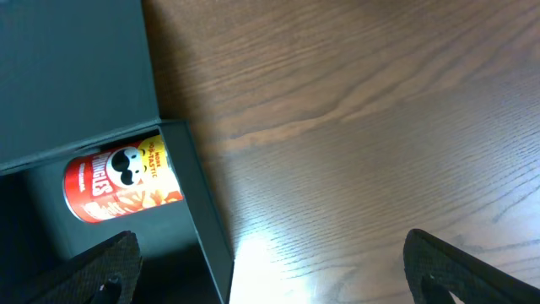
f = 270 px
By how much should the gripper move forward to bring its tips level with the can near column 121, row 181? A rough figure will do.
134 mm.

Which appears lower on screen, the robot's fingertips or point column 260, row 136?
The robot's fingertips.

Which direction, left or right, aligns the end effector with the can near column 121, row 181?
Left.

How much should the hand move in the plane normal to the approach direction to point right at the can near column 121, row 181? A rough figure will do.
Left by 129 mm, then down by 53 mm.

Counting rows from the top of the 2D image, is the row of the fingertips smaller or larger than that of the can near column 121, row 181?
Larger.

